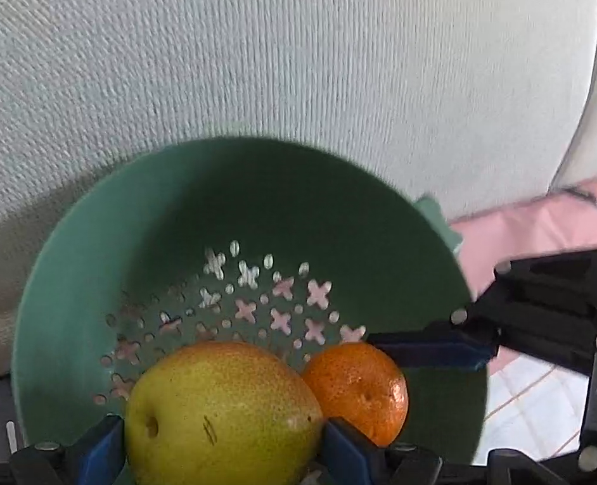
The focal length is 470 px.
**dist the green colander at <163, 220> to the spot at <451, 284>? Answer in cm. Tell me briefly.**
~14.2 cm

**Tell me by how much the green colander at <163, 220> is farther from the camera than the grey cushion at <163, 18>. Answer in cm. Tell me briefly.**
Something like 4.8 cm.

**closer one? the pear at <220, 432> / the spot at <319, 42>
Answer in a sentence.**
The closer one is the pear at <220, 432>.

